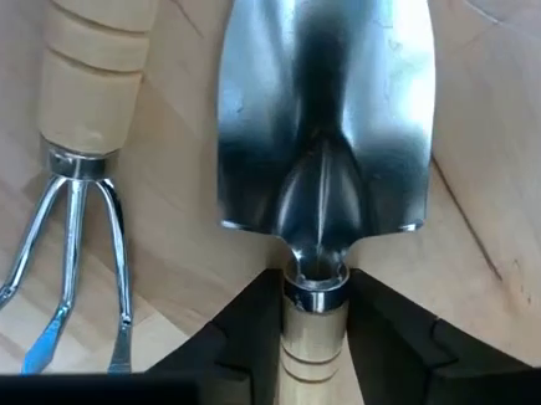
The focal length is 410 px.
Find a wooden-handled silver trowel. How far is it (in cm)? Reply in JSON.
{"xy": [320, 137], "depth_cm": 7.6}
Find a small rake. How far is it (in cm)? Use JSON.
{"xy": [72, 148], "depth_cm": 7.7}
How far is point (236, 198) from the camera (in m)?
0.083
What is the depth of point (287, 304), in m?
0.091
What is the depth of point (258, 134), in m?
0.078
